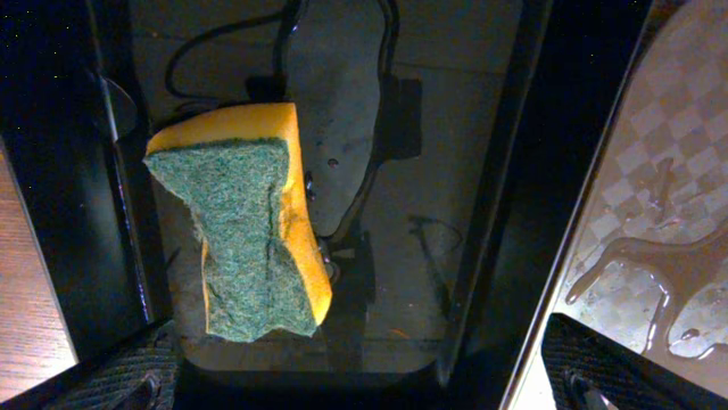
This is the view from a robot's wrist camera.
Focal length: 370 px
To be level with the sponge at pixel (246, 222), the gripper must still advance 47 mm.
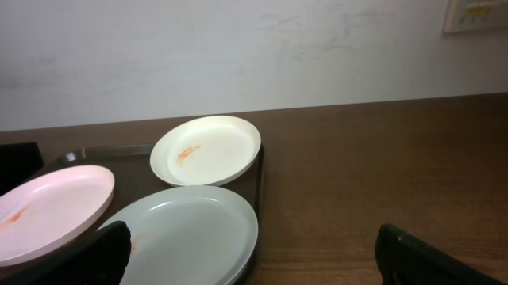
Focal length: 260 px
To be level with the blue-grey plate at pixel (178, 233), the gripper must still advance 169 mm.
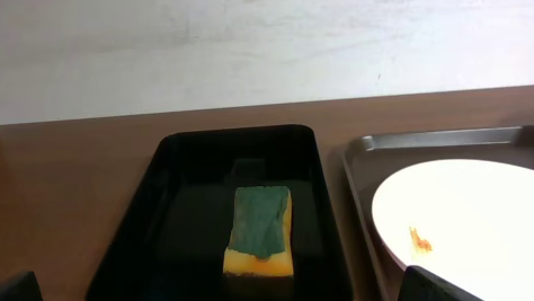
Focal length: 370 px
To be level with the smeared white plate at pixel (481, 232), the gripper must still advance 184 mm.
